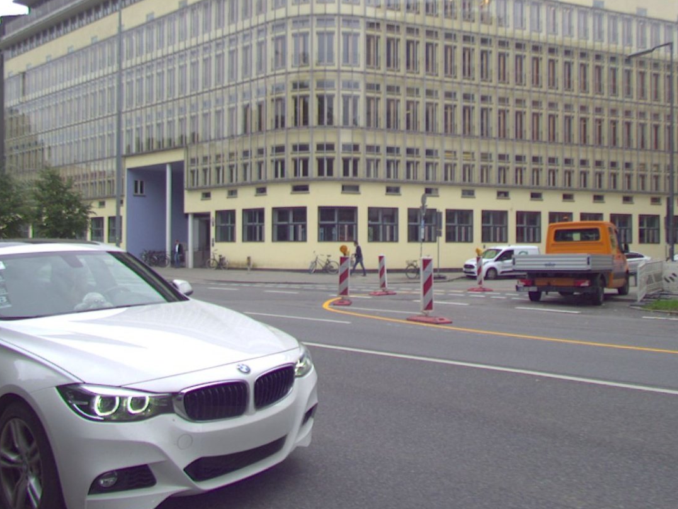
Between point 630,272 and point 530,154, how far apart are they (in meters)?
19.3

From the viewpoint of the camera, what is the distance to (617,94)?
41.5m

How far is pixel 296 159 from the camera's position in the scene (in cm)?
3466

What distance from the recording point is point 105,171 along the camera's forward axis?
46.8 metres

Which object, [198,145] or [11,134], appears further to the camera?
[11,134]

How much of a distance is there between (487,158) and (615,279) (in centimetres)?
2018

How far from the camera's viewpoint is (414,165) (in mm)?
35670

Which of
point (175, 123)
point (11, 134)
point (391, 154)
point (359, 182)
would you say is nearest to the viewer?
point (359, 182)

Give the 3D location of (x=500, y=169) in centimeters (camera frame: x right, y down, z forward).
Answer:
(984, -502, 3834)

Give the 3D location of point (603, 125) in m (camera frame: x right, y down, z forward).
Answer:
(17.33, -8.20, 41.25)

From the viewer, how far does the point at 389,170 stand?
40780 millimetres

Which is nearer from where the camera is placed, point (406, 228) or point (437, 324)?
point (437, 324)

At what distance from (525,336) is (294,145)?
2579 cm

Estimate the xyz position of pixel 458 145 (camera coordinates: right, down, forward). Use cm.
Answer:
(707, -628, 3709)

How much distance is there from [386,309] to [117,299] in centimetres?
1121

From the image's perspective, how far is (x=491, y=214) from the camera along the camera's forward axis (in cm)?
3827

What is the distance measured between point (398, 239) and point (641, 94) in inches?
826

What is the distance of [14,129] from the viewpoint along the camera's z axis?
57.0 meters

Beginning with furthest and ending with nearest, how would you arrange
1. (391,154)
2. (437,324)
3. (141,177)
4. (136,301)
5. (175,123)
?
1. (141,177)
2. (175,123)
3. (391,154)
4. (437,324)
5. (136,301)

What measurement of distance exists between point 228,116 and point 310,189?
7.54m

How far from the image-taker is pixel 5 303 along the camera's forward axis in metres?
4.71

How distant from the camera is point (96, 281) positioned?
5.57m

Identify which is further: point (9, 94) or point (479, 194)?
point (9, 94)
